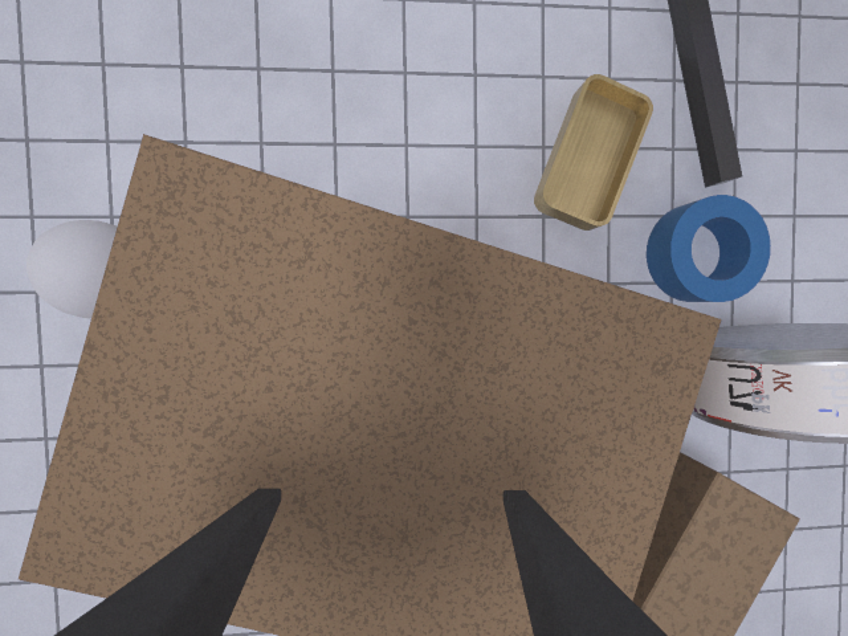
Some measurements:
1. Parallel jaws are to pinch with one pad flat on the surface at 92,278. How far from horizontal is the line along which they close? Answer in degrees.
55
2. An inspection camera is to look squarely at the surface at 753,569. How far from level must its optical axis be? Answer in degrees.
90
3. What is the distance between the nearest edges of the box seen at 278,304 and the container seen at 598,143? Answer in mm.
37
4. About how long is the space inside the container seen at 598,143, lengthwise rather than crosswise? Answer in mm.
66
